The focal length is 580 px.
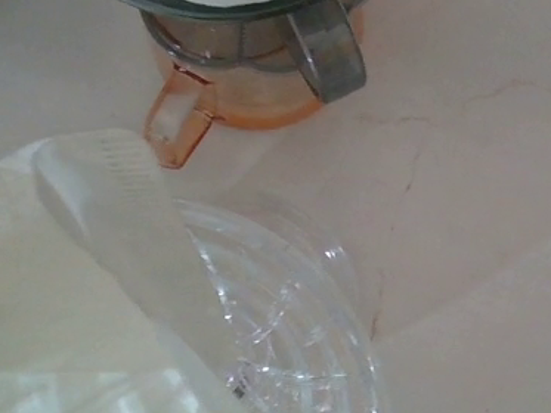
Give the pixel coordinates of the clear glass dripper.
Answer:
[299, 345]

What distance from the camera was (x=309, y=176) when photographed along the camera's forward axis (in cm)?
30.4

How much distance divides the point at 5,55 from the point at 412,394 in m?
0.277

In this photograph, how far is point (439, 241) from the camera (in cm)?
29.8

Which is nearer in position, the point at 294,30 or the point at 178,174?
the point at 294,30

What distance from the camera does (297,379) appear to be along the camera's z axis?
11.92 inches

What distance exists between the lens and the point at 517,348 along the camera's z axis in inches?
11.60

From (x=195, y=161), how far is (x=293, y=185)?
5.2cm

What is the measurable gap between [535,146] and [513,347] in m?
0.107

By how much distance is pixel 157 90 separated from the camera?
310mm

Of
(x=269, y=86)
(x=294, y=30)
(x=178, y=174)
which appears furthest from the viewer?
(x=178, y=174)

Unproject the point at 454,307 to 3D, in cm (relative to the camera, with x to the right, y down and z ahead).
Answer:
(9.5, 5.3, 29.8)

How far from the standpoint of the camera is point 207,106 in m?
0.282

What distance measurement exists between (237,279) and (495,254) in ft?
0.448

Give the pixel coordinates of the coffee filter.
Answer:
(129, 250)

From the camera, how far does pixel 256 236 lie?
305 millimetres

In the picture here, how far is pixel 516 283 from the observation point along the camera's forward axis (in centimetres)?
29.5

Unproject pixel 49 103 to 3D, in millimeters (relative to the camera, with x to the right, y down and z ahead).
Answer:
(-116, -52, 314)

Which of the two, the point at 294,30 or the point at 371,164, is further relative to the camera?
the point at 371,164
